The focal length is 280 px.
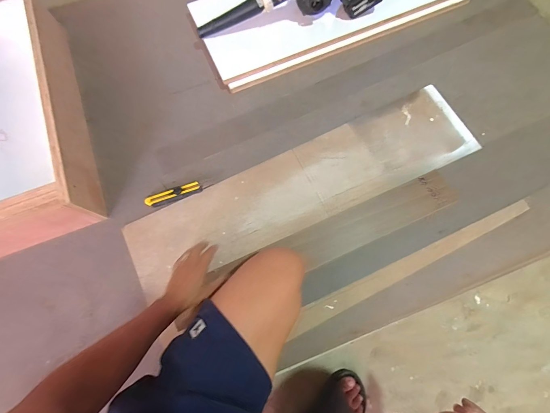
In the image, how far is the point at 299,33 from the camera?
821 mm

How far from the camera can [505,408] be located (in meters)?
0.64

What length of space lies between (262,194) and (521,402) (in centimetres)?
78.9

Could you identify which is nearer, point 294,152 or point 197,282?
point 197,282

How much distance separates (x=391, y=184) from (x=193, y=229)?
503mm

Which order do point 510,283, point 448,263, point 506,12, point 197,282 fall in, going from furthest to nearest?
1. point 506,12
2. point 510,283
3. point 448,263
4. point 197,282

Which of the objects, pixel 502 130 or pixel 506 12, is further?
pixel 506 12

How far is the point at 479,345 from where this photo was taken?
680 mm

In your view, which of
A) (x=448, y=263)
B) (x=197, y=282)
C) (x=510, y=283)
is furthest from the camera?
(x=510, y=283)

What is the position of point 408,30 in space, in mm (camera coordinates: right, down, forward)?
(399, -522, 833)

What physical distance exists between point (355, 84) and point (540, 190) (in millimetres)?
545

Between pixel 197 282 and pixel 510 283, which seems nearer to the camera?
pixel 197 282

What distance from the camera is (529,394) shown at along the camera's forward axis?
64.7 cm

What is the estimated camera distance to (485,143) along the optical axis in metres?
0.73

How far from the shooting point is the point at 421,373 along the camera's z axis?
67.4 cm

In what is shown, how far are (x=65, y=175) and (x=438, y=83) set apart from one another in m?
0.98

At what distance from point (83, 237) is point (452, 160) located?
0.93 metres

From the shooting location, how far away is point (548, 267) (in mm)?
725

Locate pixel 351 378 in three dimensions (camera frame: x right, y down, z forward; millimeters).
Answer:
(179, 401, 645)

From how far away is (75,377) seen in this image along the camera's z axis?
362 millimetres

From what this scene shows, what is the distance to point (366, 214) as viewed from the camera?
25.94 inches

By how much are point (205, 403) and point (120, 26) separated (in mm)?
1147

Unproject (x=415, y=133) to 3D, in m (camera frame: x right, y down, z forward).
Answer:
(0.375, -0.194, 0.742)
